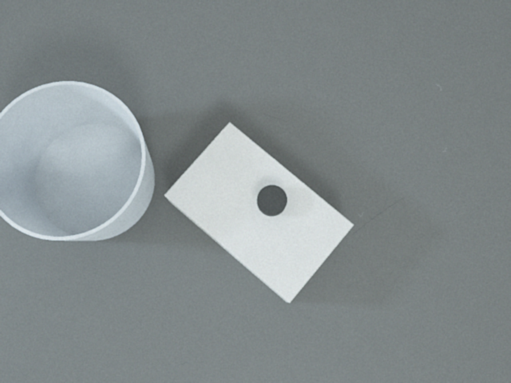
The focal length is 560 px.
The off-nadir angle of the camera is 10 degrees.
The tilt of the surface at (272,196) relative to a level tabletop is 0 degrees.
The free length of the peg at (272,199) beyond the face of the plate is 0.7cm.
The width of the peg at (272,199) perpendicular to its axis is 1.5cm.
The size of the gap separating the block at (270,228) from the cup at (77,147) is 0.9cm.
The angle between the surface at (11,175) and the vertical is 5 degrees.
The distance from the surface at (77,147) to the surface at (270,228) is 12.0cm.
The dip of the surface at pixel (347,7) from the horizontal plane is 0 degrees.
